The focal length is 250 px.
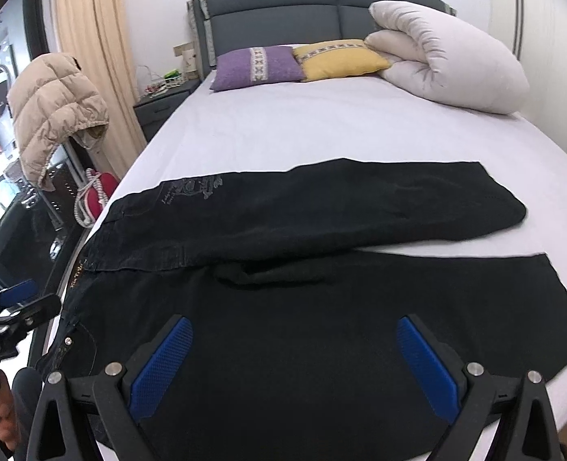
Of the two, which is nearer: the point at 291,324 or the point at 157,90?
the point at 291,324

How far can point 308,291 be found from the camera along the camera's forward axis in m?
0.242

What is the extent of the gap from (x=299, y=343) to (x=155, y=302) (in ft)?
0.537

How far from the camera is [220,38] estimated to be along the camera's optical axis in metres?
1.102

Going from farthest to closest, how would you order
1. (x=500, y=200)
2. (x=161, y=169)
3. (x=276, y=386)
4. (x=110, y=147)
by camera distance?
(x=110, y=147), (x=161, y=169), (x=500, y=200), (x=276, y=386)

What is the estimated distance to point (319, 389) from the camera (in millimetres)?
174

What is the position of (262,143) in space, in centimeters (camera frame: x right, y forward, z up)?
(-4.4, 50.7, 18.4)

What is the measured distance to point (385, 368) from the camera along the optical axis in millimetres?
178

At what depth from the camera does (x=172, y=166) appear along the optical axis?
50.3 cm

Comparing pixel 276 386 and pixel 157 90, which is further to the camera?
pixel 157 90

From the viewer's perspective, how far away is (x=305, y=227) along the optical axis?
11.58 inches

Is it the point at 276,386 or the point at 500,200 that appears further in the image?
the point at 500,200

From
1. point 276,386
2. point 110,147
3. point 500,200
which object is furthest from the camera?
point 110,147

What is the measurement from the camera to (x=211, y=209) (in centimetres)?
34.5

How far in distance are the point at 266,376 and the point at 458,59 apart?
86.2 cm

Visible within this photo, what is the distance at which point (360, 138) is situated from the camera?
1.565 ft

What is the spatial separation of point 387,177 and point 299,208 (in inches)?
5.94

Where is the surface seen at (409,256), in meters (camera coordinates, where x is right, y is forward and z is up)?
(0.144, 0.259, -0.028)

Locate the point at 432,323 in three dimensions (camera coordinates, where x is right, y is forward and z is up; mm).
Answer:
(144, 199, -89)

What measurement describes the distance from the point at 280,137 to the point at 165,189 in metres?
0.264

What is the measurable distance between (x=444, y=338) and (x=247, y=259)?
219mm

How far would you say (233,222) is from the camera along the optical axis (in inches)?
12.68

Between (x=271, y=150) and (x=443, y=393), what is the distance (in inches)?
18.74
